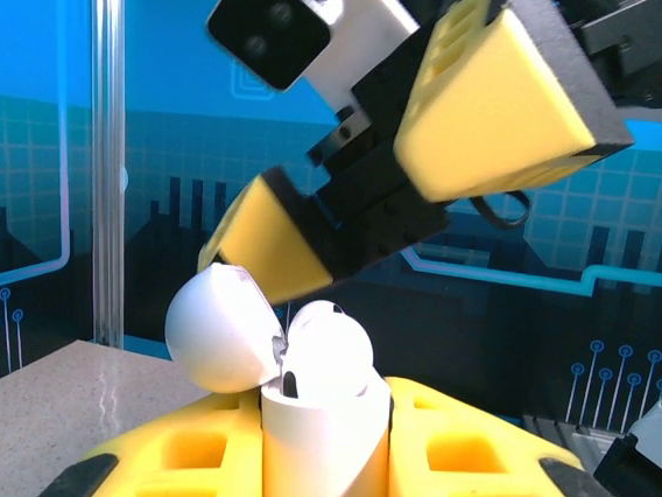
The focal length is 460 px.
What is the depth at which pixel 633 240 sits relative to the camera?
0.62 metres

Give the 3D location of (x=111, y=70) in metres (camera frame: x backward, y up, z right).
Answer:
(-0.731, 0.294, -0.363)

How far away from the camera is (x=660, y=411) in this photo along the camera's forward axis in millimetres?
357

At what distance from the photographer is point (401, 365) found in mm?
726

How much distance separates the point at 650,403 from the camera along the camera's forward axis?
2.122 feet

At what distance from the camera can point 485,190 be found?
10.1 cm

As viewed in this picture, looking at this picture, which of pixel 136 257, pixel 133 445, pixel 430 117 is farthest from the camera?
pixel 136 257

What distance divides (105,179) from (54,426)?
40.5 cm

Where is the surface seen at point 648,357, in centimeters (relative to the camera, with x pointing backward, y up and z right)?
(-63.9, -15.2, 44.2)

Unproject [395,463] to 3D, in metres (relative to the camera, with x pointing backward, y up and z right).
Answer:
(-0.062, -0.029, 0.009)

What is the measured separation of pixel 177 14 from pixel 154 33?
51mm

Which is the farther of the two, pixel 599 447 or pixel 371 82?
pixel 599 447

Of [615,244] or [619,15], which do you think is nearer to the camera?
[619,15]

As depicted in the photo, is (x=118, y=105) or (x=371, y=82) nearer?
(x=371, y=82)

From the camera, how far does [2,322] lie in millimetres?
640

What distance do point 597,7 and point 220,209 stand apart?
62.3 centimetres

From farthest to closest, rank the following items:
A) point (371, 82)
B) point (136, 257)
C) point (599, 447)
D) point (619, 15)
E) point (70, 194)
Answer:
point (136, 257)
point (70, 194)
point (599, 447)
point (619, 15)
point (371, 82)

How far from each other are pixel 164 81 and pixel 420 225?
68.2 centimetres

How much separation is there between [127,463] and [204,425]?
0.01m

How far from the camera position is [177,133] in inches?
29.42

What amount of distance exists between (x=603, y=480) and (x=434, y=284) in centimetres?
35.2

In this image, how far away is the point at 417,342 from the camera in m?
0.71

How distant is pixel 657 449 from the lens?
13.68 inches
